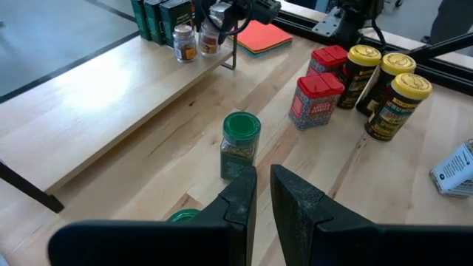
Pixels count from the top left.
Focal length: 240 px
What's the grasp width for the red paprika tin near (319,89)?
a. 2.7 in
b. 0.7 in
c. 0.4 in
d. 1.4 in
a.
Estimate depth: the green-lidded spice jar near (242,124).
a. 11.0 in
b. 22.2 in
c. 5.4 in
a.
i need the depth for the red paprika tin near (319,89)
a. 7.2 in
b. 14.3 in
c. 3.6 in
b.
